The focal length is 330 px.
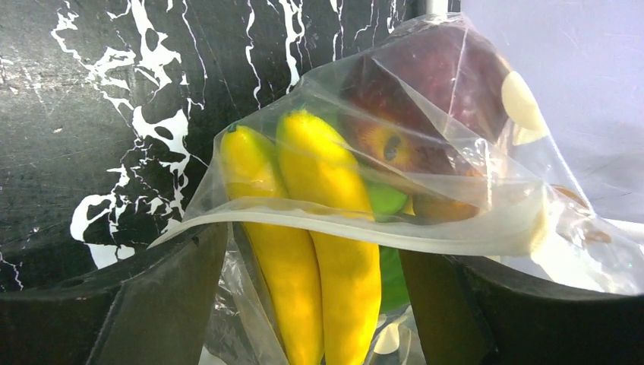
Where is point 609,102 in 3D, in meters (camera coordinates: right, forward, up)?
(0.420, 0.463, 0.119)

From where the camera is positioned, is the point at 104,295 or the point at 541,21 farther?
the point at 541,21

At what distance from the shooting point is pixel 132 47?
0.14 m

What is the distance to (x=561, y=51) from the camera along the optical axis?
484mm

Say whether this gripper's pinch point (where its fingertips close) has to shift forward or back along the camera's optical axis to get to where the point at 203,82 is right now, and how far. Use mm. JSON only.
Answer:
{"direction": "forward", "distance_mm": 25}

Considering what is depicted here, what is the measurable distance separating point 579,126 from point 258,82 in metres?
0.52

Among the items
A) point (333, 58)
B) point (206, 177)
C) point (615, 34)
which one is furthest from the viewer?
point (615, 34)

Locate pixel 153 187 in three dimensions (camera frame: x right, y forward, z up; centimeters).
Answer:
(-7.9, 15.9, -0.1)

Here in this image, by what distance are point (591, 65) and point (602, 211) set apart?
0.22 m

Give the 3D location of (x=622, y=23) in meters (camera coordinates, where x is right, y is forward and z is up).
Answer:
(0.417, 0.443, 0.221)

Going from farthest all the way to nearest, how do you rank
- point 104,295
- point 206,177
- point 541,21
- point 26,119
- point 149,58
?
point 541,21
point 206,177
point 149,58
point 26,119
point 104,295

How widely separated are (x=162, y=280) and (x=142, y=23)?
0.12m

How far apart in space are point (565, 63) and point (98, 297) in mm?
626

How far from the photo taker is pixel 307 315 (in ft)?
0.47

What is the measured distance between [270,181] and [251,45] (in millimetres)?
103

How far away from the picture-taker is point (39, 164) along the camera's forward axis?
123mm

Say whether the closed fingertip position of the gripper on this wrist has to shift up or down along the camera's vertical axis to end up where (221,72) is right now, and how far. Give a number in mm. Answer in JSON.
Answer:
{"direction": "up", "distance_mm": 81}

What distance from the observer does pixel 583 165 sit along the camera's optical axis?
0.49 metres

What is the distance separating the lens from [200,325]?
0.12 metres

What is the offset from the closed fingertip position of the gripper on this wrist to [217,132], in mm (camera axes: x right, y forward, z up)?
(-53, 35, 47)

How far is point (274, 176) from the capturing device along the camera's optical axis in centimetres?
13.9

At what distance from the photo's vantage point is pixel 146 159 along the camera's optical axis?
155 millimetres

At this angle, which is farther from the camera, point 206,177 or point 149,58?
point 206,177

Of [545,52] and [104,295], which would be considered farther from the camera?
[545,52]

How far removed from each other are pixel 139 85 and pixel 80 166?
0.144 ft

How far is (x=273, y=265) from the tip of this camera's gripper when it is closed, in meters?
0.02

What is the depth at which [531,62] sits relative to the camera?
0.51 meters
